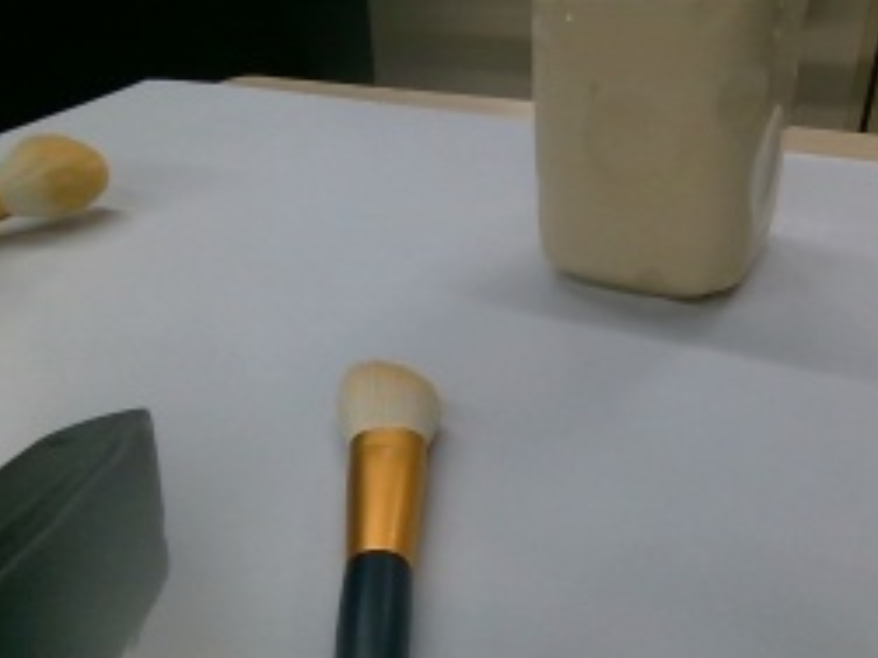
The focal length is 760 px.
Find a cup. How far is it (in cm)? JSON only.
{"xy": [666, 43], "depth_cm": 23.5}
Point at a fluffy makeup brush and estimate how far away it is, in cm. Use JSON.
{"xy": [47, 183], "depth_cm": 38.9}
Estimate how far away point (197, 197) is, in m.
0.423
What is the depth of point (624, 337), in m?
0.275
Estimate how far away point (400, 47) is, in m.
1.746
